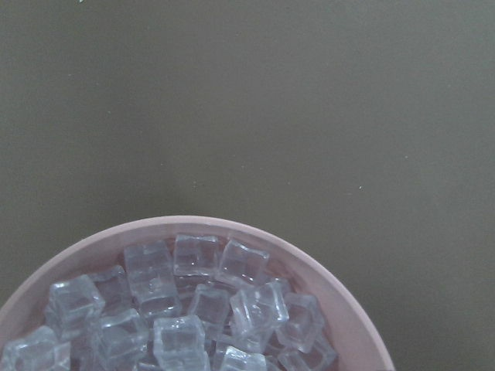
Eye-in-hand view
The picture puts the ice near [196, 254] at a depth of 21 cm.
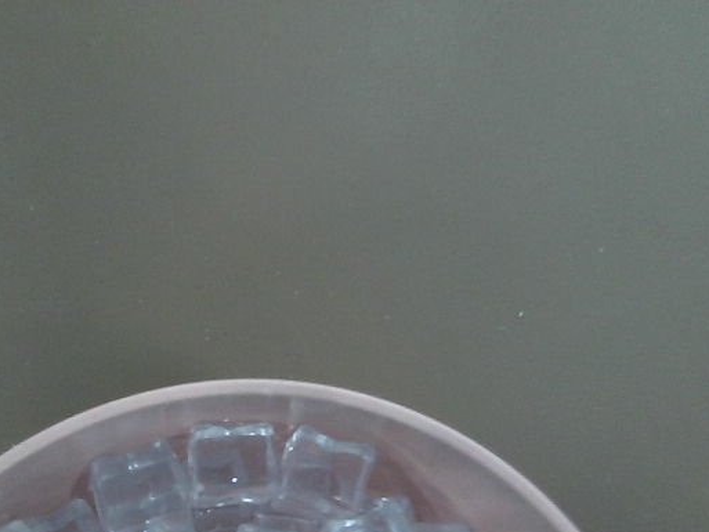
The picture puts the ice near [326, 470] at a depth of 19 cm.
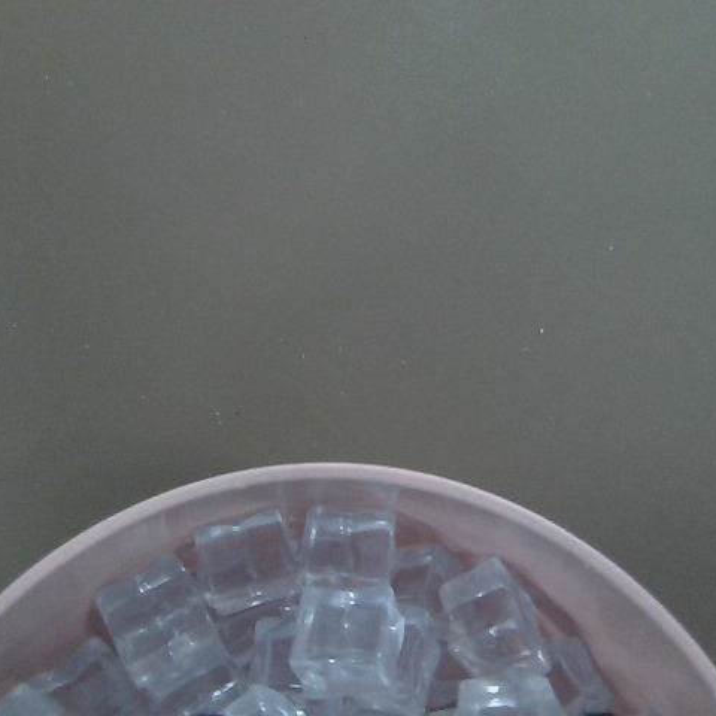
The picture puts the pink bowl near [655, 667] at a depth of 18 cm.
